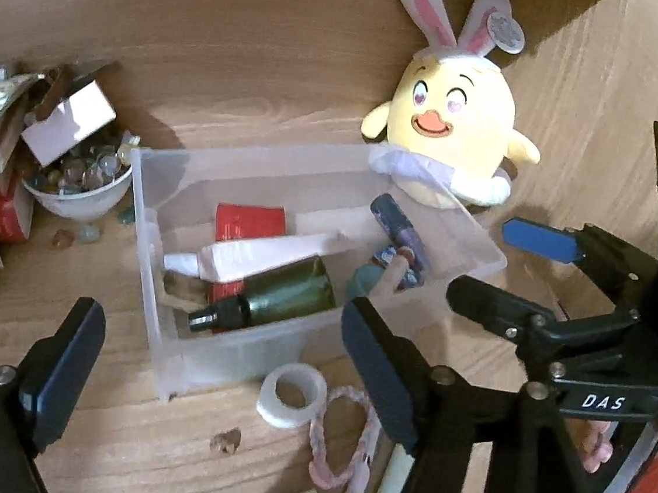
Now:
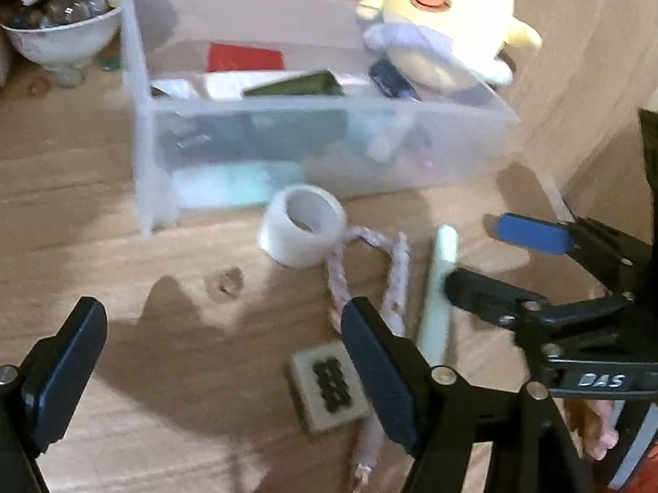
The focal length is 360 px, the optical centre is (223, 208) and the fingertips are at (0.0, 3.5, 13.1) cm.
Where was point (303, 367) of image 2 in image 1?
out of view
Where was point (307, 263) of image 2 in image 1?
[294, 424]
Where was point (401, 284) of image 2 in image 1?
[372, 439]
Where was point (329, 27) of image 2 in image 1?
[331, 171]
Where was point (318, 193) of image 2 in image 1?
[304, 371]
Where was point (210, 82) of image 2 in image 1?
[216, 255]
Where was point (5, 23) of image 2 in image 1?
[26, 180]
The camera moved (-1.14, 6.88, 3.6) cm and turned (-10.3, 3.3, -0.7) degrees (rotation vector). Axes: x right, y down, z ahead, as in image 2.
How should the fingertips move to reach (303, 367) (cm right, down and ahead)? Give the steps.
Same point in image 1: out of view, so can't triangulate
Estimated depth ≈ 12.8 cm
Right of the camera ≈ 3.1 cm
Down from the camera ≈ 6.2 cm
From the fingertips = (right, down, depth) − fingertips = (3.1, 6.2, 12.8) − (0.0, 3.5, 13.1) = (3.1, 2.7, -0.3) cm
If I closed now, would that point be between the fingertips? no
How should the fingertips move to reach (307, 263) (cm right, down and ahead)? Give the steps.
Same point in image 1: (294, 424)
Lens distortion: too large to triangulate
Estimated depth ≈ 17.1 cm
Right of the camera = (x − centre x) × depth / focal length = (307 − 223) × 17.1 / 360 = 4.0 cm
Down from the camera = (y − centre y) × depth / focal length = (263 − 208) × 17.1 / 360 = 2.6 cm
From the fingertips = (right, down, depth) − fingertips = (4.0, 2.6, 17.1) − (0.0, 3.5, 13.1) = (4.0, -0.9, 4.0) cm
If I closed now, would that point be between the fingertips? no
